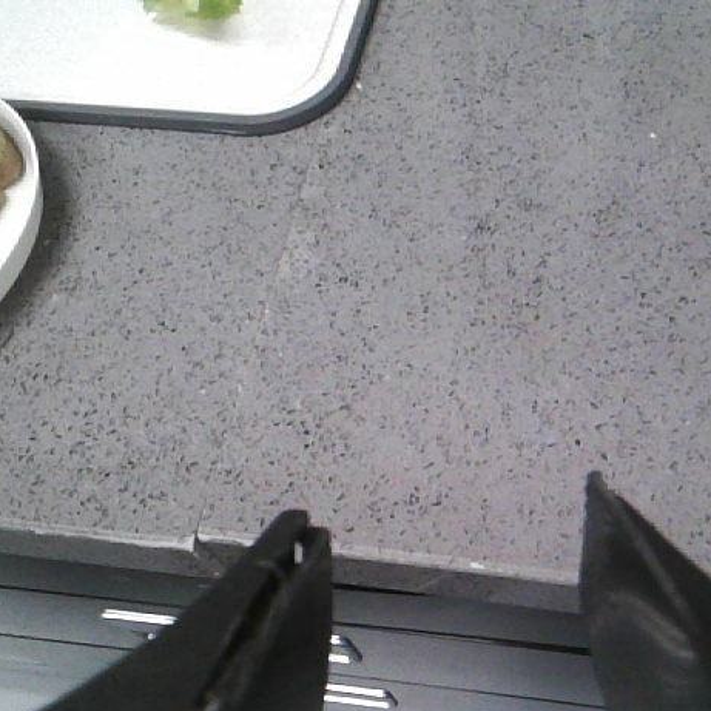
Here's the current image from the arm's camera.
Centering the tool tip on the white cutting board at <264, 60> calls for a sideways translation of 9.1 centimetres left.
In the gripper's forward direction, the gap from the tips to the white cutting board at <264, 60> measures 31.0 centimetres.
